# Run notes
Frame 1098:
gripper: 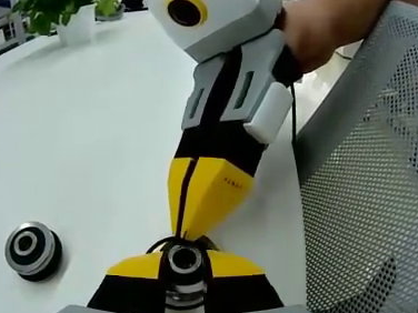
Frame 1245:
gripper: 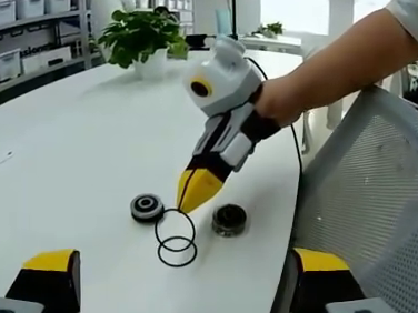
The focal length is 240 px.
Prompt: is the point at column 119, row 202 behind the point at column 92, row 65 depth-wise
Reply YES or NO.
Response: NO.

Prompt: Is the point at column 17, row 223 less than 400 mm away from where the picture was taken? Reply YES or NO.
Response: YES.

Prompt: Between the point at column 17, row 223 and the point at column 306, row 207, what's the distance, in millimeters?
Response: Around 441 mm.

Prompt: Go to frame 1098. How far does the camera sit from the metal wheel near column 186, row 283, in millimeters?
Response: Around 116 mm.

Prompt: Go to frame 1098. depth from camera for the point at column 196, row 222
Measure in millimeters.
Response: Around 124 mm.

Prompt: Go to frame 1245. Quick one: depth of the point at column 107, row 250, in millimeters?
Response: Around 245 mm.

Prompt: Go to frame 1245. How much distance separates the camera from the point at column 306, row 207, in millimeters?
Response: Around 339 mm.

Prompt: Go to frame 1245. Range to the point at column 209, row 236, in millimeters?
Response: Around 273 mm.

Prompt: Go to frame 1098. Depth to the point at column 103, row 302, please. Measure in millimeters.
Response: Around 62 mm.

